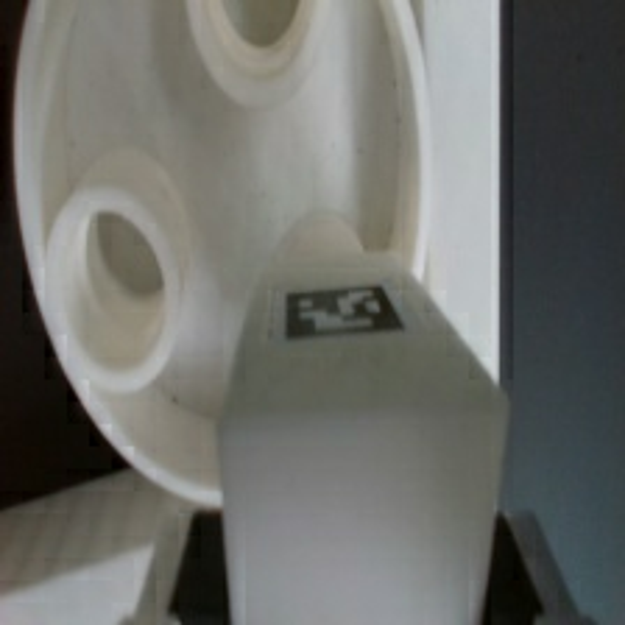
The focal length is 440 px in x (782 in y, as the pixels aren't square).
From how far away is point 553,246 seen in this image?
0.527ft

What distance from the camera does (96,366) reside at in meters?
0.116

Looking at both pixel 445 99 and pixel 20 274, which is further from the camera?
pixel 20 274

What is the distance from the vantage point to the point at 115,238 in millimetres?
134

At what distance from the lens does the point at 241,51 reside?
0.375ft

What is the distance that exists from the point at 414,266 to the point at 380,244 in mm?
16

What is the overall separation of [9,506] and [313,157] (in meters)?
0.126

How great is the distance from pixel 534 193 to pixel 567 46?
2.9cm

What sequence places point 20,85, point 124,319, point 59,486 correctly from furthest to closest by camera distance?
point 59,486, point 124,319, point 20,85

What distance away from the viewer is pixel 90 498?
150mm

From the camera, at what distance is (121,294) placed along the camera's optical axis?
135 millimetres

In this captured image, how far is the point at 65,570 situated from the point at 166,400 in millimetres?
39

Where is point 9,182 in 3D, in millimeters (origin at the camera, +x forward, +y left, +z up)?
(135, 94, 22)

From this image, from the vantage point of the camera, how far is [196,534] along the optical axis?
0.088 metres

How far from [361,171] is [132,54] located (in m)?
0.068

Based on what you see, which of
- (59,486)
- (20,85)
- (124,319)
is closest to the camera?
(20,85)

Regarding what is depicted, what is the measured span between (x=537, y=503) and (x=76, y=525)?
172 millimetres

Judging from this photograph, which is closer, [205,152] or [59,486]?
[205,152]

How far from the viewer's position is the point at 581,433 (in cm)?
17.7

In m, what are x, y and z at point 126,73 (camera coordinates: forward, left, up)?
(0.126, 0.054, 0.037)

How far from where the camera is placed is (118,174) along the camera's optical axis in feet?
0.388

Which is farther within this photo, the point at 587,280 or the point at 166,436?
the point at 587,280

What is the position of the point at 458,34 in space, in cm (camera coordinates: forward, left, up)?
(11.3, -3.6, 3.9)
